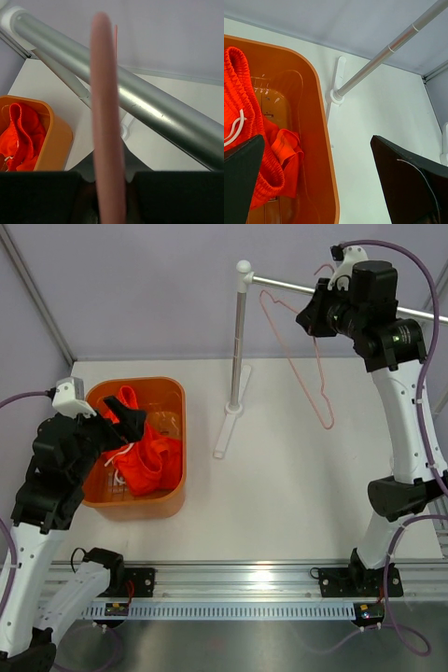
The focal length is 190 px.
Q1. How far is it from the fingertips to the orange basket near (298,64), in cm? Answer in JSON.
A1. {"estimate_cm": 30}

